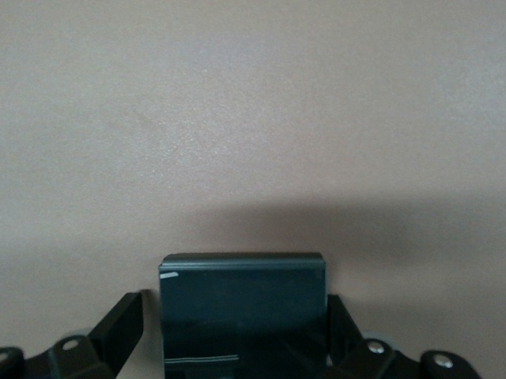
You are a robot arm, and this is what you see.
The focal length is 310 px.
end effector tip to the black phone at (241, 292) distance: 0.040 meters
